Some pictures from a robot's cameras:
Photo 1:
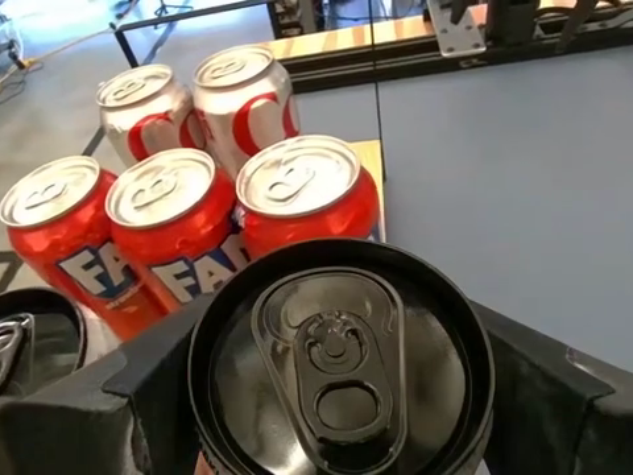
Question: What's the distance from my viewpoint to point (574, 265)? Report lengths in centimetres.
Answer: 33.9

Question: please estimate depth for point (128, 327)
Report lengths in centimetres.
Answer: 24.3

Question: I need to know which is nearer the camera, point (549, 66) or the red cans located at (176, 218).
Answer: red cans located at (176, 218)

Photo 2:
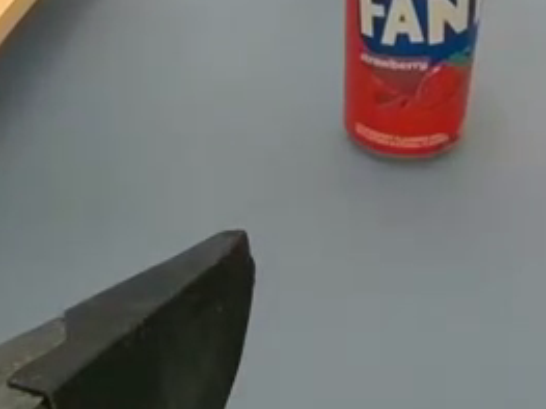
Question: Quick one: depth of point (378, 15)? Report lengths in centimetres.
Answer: 30.7

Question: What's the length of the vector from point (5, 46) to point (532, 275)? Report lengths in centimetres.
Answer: 36.0

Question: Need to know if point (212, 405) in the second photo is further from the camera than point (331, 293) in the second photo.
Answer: No

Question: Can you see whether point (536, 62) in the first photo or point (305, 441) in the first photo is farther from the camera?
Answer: point (536, 62) in the first photo

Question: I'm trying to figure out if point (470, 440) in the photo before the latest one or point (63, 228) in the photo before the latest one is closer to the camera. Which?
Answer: point (470, 440) in the photo before the latest one

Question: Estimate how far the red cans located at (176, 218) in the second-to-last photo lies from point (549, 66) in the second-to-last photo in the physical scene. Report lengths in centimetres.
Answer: 55.1

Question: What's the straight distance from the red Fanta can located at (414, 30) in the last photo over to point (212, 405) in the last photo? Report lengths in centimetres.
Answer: 24.6

